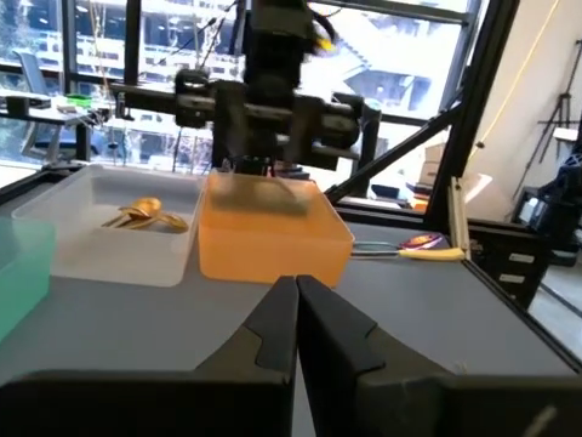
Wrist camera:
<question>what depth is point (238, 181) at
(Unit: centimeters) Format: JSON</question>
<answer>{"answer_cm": 67}</answer>
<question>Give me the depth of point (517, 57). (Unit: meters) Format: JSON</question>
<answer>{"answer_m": 3.07}</answer>
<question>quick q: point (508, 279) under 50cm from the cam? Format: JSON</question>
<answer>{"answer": false}</answer>
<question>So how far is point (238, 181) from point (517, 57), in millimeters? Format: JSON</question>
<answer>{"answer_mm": 3189}</answer>
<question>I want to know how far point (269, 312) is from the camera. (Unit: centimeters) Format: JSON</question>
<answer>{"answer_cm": 8}</answer>
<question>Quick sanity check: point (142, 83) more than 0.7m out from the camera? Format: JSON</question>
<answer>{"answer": true}</answer>
